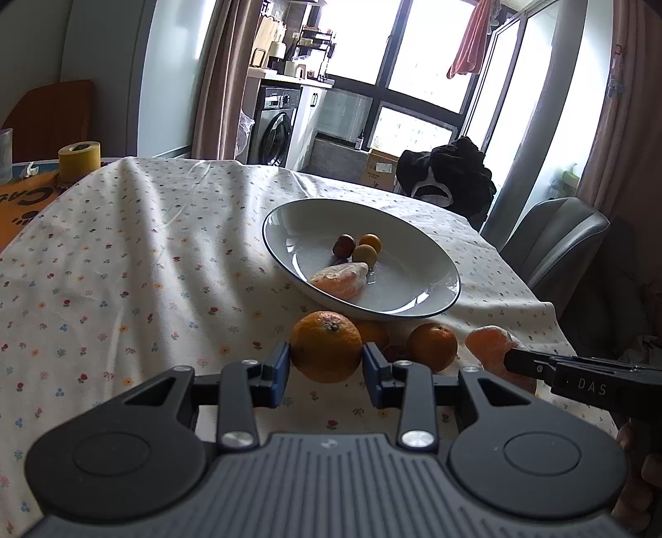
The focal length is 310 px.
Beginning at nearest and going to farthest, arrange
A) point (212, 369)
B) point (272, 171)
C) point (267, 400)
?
point (267, 400) < point (212, 369) < point (272, 171)

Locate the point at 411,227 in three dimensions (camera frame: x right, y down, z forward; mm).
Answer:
(104, -60, 370)

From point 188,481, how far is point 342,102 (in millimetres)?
3032

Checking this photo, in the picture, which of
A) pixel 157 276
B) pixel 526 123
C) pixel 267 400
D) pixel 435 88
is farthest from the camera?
pixel 435 88

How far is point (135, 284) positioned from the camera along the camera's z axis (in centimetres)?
22.6

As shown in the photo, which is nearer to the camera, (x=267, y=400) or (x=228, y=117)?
(x=267, y=400)

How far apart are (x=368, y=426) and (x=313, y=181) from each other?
0.45 m

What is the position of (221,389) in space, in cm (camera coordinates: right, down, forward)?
(-3.0, 3.3, 8.1)

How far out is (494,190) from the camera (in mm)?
1205

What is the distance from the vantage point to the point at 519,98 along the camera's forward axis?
1291mm

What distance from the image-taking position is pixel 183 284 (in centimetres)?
24.6

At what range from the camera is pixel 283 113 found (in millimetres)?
1739

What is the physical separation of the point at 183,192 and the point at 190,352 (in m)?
0.28

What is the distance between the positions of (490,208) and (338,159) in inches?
70.62

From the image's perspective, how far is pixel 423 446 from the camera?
0.06m

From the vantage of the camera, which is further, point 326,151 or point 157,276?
point 326,151

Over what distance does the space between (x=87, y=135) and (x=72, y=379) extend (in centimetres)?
98.9

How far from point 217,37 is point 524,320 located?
1.28m

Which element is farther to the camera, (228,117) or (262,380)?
(228,117)

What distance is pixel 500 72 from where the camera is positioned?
1.62m

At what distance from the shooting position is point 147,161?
458 millimetres

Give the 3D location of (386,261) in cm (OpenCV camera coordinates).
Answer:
(6.7, -1.6, 34.7)

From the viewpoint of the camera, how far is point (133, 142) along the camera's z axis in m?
0.77
